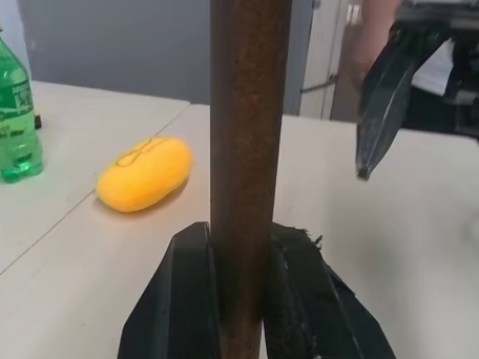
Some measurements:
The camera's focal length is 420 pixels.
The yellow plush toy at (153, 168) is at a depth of 36.8 centimeters.
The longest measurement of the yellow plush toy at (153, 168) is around 9.5 centimeters.
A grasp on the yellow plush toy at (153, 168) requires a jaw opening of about 5.5 centimeters.
